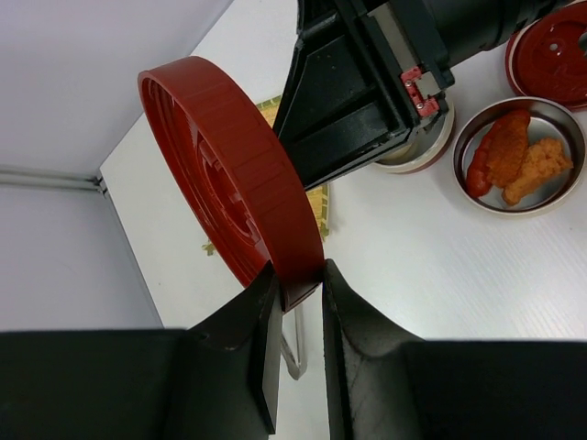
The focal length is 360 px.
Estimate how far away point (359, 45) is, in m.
0.150
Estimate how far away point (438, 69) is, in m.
0.137
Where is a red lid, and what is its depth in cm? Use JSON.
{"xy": [231, 167], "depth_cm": 10.5}
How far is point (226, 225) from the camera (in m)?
0.211
